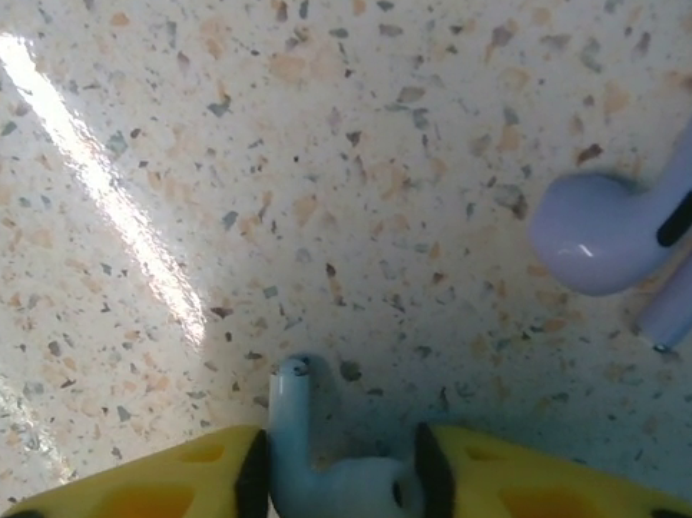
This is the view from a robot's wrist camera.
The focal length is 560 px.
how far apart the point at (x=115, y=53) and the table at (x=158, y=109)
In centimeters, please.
1.0 cm.
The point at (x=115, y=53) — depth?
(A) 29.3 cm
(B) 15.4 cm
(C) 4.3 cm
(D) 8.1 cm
D
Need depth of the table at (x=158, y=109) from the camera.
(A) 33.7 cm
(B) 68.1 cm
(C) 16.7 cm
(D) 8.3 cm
D
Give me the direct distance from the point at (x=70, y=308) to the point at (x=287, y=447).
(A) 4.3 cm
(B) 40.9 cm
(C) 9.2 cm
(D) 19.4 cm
A
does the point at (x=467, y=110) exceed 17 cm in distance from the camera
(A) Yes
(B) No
B
